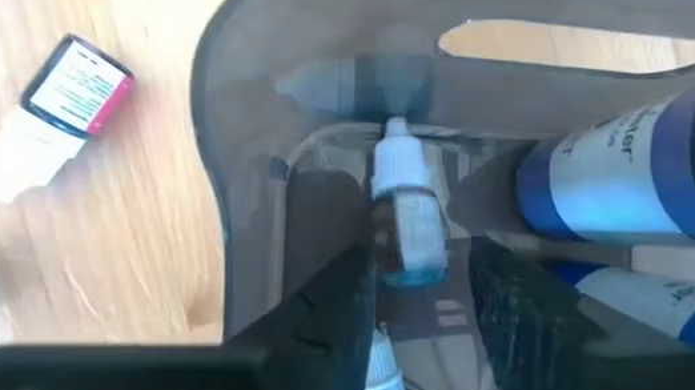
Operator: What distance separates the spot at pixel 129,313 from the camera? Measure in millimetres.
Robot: Depth: 133 millimetres.
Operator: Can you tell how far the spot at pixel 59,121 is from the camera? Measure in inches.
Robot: Somewhere near 4.7 inches.
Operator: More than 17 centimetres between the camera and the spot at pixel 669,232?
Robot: no
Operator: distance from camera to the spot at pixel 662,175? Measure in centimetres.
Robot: 8.0 centimetres or so.
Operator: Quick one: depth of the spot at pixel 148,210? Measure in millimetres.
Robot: Its depth is about 135 millimetres.
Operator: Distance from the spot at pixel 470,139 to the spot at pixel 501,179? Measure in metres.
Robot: About 0.017 metres, straight-line.
